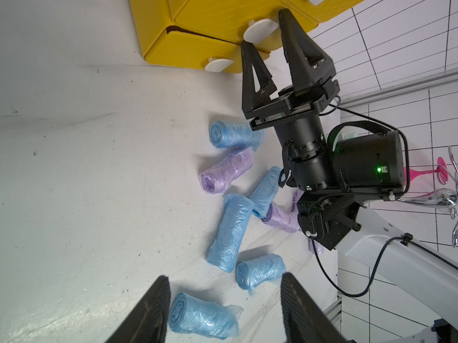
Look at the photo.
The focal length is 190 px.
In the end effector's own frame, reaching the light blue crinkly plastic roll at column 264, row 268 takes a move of 7.9 cm right, 21.3 cm down and 17.3 cm forward.
